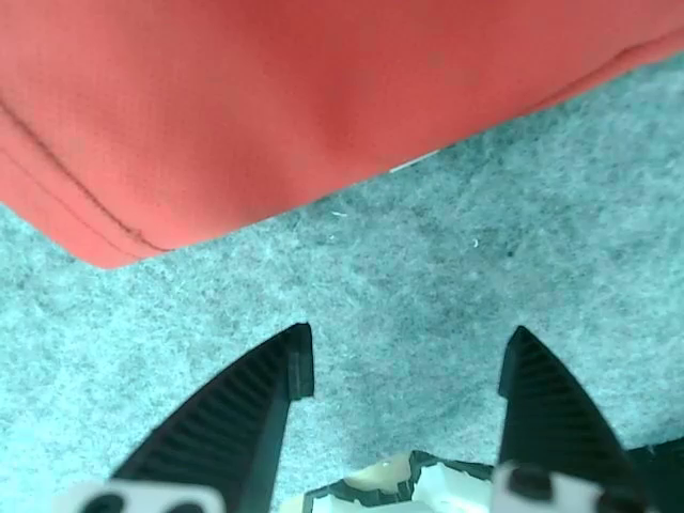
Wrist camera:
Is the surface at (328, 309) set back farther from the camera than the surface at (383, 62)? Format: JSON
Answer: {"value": true}
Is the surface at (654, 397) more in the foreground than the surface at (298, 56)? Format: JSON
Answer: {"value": false}
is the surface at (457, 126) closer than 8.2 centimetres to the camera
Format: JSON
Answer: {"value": false}
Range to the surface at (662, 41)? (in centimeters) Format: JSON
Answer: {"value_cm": 11.2}
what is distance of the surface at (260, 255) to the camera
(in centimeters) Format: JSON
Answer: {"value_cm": 14.8}
